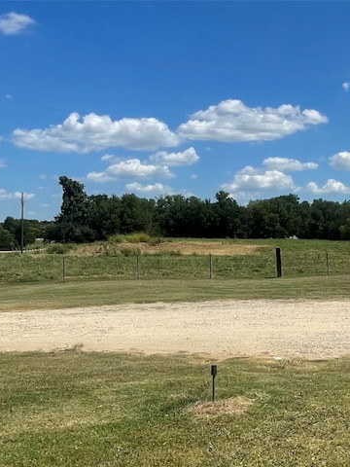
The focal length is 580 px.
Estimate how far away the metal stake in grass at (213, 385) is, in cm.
531.6
